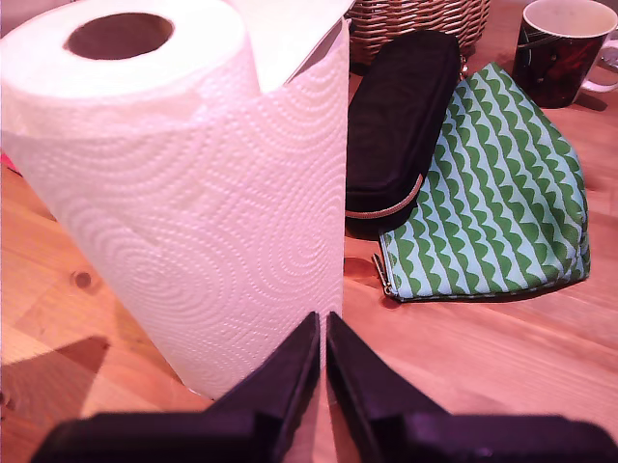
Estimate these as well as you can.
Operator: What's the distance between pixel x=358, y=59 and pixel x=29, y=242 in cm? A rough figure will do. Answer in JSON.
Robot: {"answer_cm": 37}
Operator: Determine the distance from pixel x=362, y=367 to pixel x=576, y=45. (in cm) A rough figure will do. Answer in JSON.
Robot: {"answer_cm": 40}
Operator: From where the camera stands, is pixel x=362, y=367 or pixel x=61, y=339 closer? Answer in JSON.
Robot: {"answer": "pixel x=362, y=367"}
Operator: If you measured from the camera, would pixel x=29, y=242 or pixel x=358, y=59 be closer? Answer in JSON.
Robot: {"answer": "pixel x=29, y=242"}
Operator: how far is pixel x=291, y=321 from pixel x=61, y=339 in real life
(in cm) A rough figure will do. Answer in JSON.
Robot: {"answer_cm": 19}
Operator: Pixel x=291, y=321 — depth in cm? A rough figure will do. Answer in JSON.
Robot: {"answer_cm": 21}
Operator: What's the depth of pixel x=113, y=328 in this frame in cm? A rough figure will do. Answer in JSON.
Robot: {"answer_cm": 31}
